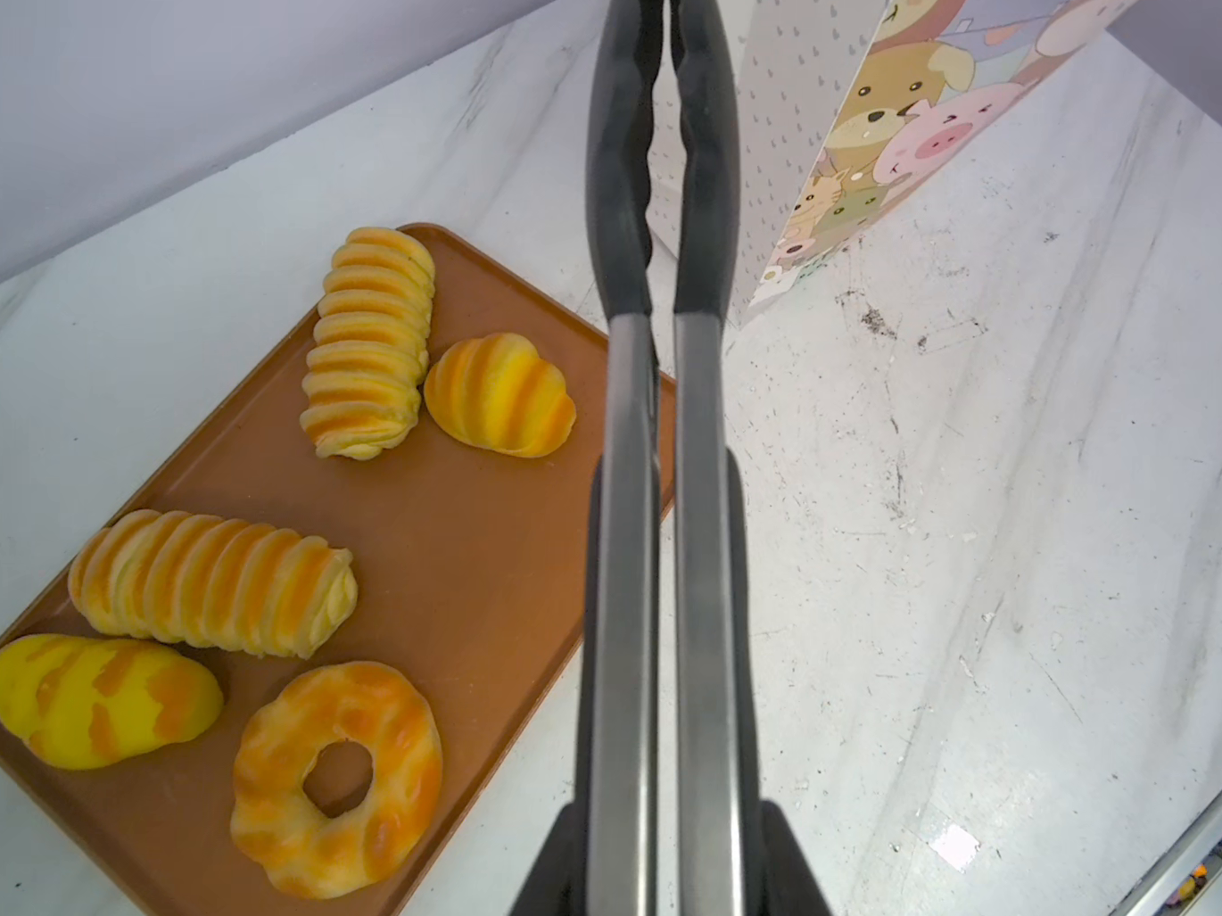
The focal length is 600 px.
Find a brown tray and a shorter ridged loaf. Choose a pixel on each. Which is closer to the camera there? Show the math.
Brown tray: pixel (458, 525), depth: about 37.0 cm
Shorter ridged loaf: pixel (173, 578), depth: about 31.8 cm
Depths: 31.8 < 37.0
Closer to the camera: shorter ridged loaf
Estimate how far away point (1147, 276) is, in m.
0.44
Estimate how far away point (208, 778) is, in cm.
32.5
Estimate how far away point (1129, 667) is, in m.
0.36
